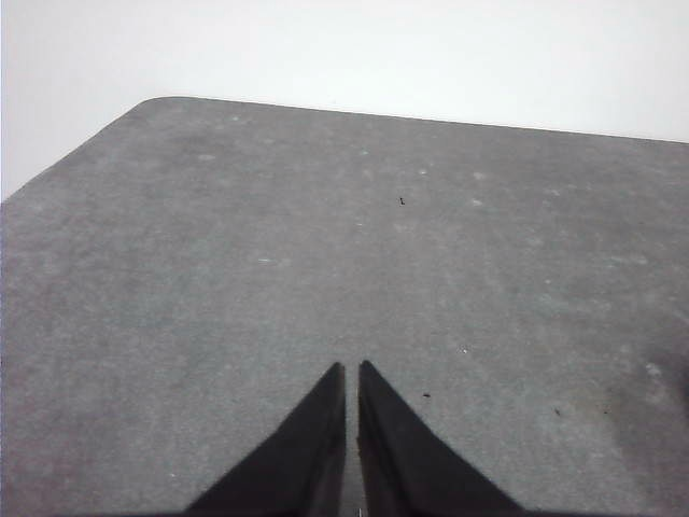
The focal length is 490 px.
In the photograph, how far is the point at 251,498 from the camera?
0.228 feet

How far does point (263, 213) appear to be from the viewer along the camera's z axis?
17.28 inches

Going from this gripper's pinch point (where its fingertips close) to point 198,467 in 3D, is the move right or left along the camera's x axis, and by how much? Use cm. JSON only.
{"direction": "left", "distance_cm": 7.2}

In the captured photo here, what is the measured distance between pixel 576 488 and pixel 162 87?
27.48 inches

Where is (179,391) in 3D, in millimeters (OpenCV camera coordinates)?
(-93, 71, 262)

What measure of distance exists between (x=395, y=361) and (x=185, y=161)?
347mm

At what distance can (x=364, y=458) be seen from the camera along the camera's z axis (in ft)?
0.363

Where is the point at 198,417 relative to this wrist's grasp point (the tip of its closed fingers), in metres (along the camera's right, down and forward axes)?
(-0.079, 0.051, 0.126)

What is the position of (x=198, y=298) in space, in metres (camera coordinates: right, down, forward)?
(-0.104, 0.027, 0.330)

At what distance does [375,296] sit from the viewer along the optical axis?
347 mm

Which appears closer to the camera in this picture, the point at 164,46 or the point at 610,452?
the point at 610,452

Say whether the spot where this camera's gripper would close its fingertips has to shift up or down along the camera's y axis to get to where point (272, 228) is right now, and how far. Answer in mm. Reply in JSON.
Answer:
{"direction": "up", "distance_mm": 55}

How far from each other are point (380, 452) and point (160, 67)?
0.725 m

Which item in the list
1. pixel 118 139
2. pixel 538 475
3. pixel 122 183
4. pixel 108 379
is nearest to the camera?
pixel 538 475

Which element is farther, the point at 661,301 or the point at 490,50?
the point at 490,50

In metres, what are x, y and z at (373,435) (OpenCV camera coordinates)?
(0.004, 0.034, 0.093)

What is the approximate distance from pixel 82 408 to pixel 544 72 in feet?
2.242

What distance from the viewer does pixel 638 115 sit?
0.718 meters

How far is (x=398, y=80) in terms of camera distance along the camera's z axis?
693mm

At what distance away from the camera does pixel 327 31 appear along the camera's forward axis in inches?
25.99

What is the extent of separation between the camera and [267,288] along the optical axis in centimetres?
34.5

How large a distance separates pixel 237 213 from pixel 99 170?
16.3 centimetres

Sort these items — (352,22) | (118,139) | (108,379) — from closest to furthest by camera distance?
(108,379) < (118,139) < (352,22)

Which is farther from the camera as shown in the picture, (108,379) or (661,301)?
(661,301)

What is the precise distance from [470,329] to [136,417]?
0.206 meters

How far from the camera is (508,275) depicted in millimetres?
387

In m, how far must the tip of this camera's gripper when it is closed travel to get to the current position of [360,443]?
0.134
